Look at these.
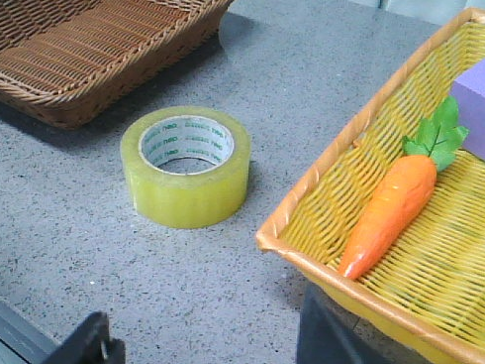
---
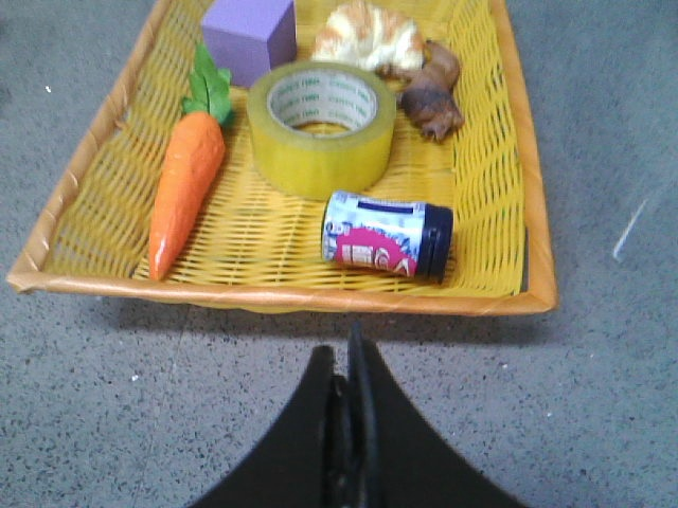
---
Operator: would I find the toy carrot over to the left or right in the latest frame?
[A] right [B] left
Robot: [B] left
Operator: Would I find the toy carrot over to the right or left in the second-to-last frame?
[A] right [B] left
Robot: [A] right
